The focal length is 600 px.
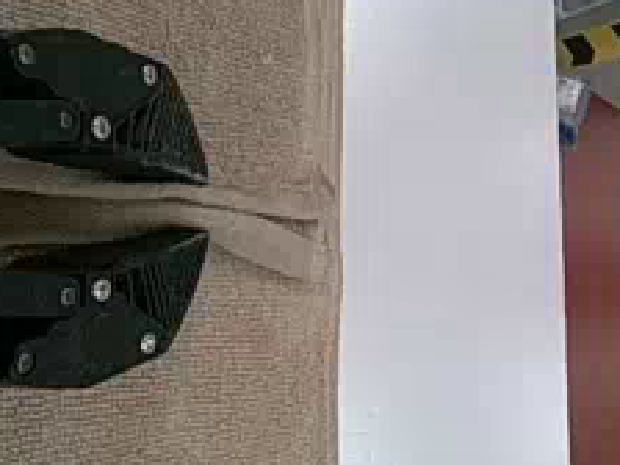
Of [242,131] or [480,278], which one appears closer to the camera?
[242,131]

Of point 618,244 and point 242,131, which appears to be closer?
point 242,131

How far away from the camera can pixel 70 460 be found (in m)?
0.196

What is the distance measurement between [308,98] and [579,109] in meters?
1.991

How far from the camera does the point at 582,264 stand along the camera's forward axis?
2.277 m

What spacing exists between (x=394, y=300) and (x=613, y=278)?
99.03 inches

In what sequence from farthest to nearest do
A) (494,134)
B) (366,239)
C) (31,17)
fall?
(494,134)
(366,239)
(31,17)

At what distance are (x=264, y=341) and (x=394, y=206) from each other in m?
0.105

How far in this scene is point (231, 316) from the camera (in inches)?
9.05

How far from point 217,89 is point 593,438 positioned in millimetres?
2483

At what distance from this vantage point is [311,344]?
0.824 ft

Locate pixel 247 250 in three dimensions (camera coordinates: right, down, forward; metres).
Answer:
(-0.022, 0.006, 0.229)

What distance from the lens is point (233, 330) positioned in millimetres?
231

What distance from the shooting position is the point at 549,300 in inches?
15.53

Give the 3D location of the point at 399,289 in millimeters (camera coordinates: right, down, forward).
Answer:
(46, 29, 304)

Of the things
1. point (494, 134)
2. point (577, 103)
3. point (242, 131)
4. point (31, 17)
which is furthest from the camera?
point (577, 103)

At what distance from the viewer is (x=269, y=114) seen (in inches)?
9.82

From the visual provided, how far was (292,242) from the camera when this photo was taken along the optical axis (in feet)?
0.793

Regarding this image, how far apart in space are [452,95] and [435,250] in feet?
0.307

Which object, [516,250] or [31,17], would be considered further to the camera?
[516,250]

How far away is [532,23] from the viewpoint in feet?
1.332

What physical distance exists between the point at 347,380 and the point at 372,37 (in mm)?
170

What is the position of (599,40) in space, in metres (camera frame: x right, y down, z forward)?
(1.024, -0.686, 1.977)
